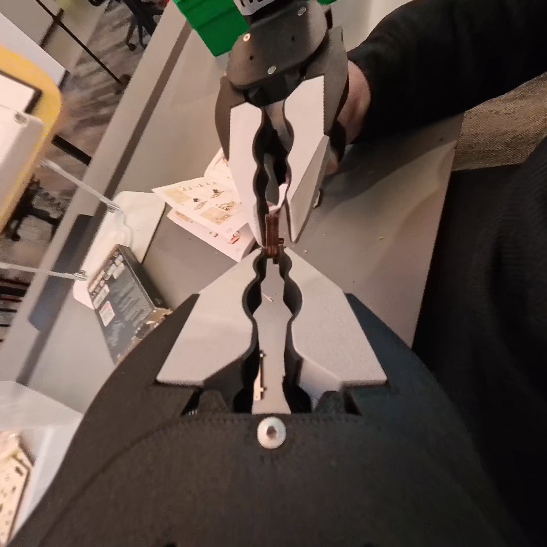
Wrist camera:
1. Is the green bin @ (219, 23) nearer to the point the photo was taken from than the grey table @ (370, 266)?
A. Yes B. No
B.
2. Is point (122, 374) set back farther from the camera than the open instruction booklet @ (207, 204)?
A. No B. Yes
A.
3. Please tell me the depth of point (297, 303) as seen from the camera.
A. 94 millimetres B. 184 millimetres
A.
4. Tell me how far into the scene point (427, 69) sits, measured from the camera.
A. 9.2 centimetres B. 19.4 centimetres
B.
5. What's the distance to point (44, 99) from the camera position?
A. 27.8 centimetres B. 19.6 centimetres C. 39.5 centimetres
A.
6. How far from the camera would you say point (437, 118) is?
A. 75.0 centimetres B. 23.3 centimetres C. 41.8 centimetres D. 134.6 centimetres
B.
